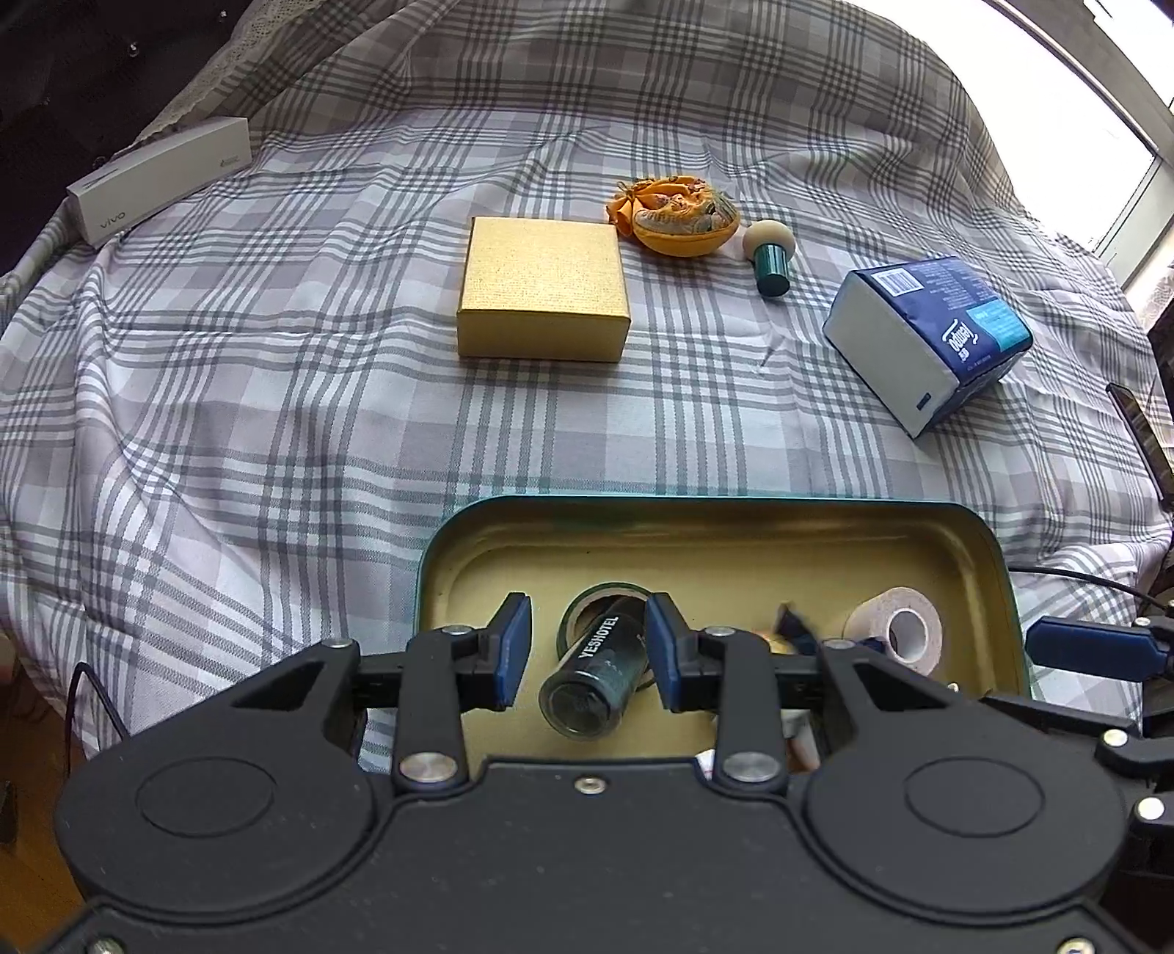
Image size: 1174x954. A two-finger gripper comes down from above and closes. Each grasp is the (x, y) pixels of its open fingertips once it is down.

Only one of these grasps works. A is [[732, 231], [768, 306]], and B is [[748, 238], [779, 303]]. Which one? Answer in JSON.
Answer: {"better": "B", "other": "blocked"}

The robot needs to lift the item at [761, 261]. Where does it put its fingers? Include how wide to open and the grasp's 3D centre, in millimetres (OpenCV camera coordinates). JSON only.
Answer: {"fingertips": [[741, 233], [773, 307]], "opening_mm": 89, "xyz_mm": [118, -150, 359]}

